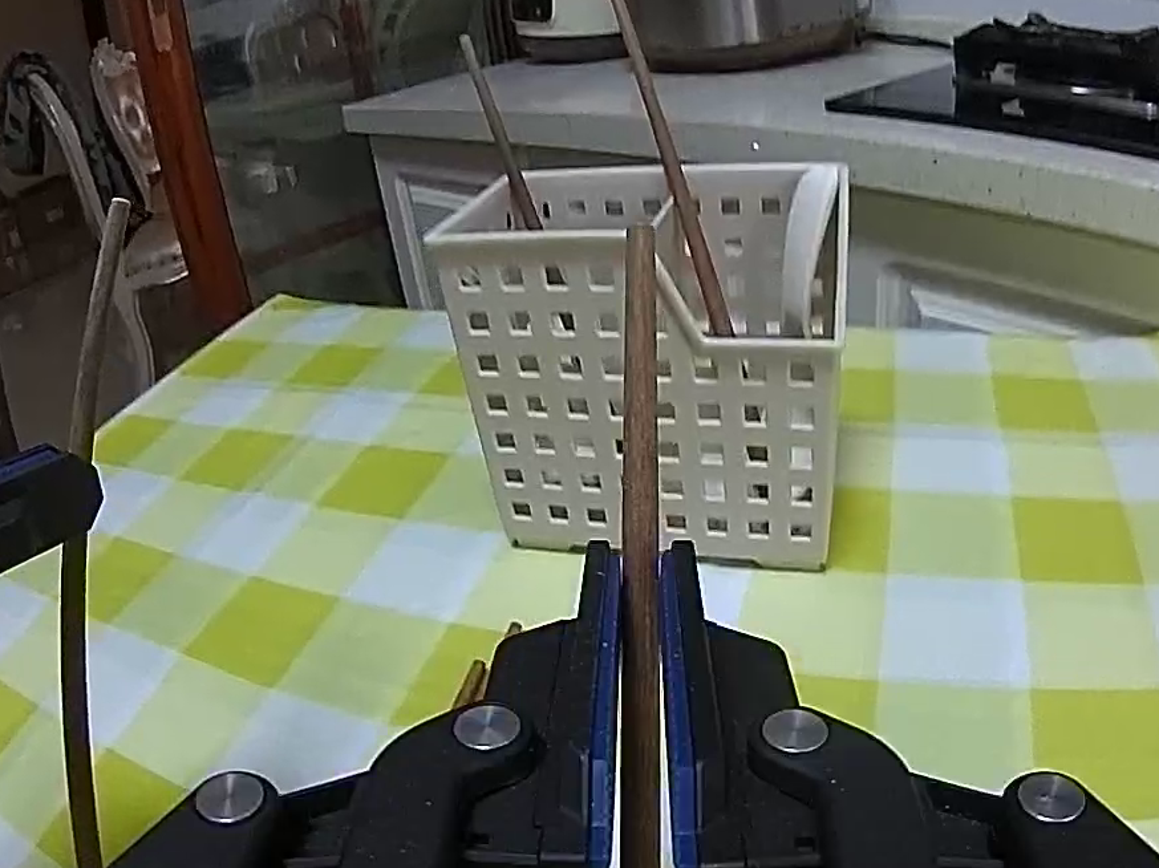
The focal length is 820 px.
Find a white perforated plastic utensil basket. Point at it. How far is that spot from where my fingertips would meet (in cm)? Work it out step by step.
Where the fingertips would meet: pixel (644, 598), depth ≈ 12.9 cm
White perforated plastic utensil basket: pixel (746, 412), depth ≈ 29.7 cm
Ahead = object depth − fingertip depth = 29.7 − 12.9 = 16.8 cm
Right of the fingertips ≈ 3.8 cm
Down from the fingertips ≈ -2.2 cm
Distance = √(ahead² + right² + down²) = √(16.8² + 3.8² + (-2.2)²) = 17.4 cm
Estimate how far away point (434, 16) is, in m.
1.394
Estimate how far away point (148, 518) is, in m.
0.406
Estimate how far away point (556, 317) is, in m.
0.297
